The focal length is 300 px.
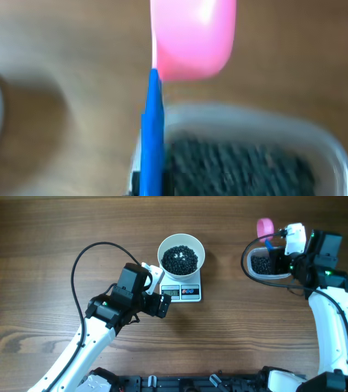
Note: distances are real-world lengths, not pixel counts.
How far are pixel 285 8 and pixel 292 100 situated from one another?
4.50 inches

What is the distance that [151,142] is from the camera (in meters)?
0.093

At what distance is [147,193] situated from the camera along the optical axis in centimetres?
8.3

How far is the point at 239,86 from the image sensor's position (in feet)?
1.065

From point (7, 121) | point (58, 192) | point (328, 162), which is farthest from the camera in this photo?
point (7, 121)

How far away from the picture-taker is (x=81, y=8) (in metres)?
0.368

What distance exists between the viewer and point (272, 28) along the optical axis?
1.142ft

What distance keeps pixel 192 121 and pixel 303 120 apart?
130mm

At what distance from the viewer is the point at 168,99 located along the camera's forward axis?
0.322 metres

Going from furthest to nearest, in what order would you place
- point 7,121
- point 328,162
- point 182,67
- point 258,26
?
1. point 258,26
2. point 7,121
3. point 328,162
4. point 182,67

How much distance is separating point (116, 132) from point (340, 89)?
23.9 centimetres

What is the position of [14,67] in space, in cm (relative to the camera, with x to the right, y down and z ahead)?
(-19.0, -3.6, 34.3)

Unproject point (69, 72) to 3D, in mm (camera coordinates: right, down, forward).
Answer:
(-121, -30, 338)

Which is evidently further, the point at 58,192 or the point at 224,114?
the point at 58,192

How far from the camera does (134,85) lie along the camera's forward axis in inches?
12.97

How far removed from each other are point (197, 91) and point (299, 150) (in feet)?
0.385

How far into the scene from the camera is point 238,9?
35.9 cm

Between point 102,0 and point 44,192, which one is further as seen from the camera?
point 102,0

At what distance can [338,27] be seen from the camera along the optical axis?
1.135 ft

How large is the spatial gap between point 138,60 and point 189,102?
0.078 metres

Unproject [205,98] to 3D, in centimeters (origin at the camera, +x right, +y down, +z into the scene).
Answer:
(3.3, 0.0, 32.1)

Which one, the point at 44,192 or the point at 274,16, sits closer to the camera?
the point at 44,192

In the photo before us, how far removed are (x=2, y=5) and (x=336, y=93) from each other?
1.358 ft
